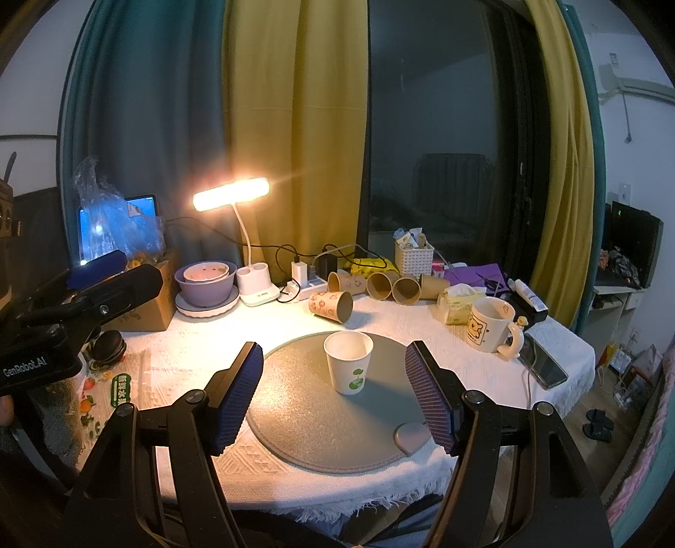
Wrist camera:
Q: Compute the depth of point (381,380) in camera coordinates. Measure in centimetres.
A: From the lens, point (381,380) is about 40.5 centimetres away.
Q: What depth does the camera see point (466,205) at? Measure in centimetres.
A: The camera is separated from point (466,205) by 108.1 centimetres.
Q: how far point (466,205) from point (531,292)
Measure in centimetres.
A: The segment joining point (466,205) and point (531,292) has a length of 66.6 centimetres.
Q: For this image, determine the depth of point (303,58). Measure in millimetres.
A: The distance between the lens and point (303,58) is 482 millimetres.
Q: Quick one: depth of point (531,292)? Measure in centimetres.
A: From the viewpoint of this photo, point (531,292) is 54.1 centimetres away.
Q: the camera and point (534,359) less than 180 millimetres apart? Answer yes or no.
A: no
